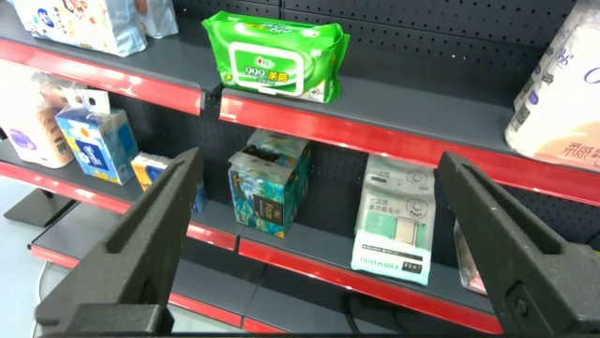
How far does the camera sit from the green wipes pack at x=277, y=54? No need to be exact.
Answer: The green wipes pack at x=277, y=54 sits about 0.42 meters away.
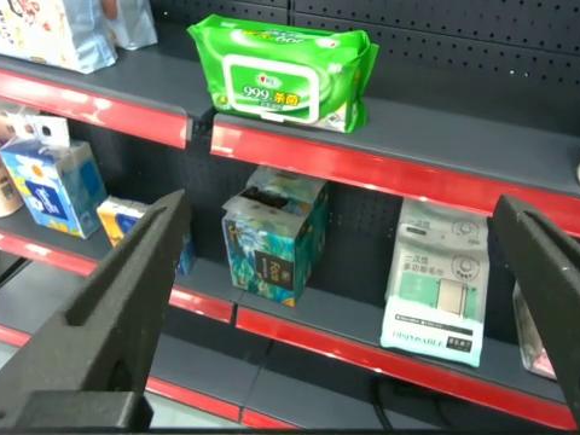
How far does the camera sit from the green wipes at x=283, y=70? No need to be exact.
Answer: The green wipes at x=283, y=70 sits about 0.43 meters away.
